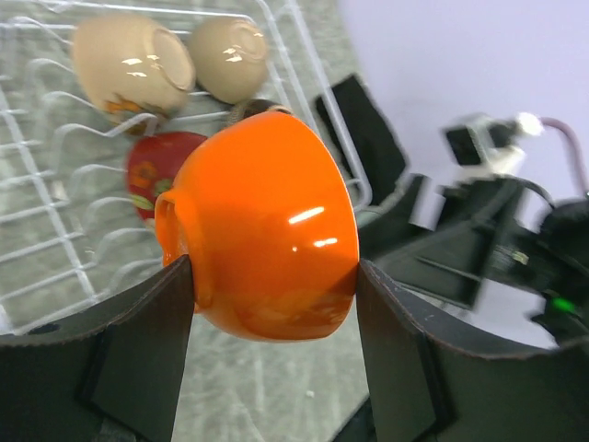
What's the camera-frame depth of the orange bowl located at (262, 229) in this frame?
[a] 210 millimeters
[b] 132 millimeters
b
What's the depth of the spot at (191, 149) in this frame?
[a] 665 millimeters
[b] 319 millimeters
b
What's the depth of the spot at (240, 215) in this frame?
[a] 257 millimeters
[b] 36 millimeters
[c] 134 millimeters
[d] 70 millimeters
c
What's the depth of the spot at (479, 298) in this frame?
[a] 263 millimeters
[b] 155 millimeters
a
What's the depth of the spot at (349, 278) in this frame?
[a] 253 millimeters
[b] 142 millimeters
b
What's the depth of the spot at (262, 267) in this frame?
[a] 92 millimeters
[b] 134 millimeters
b
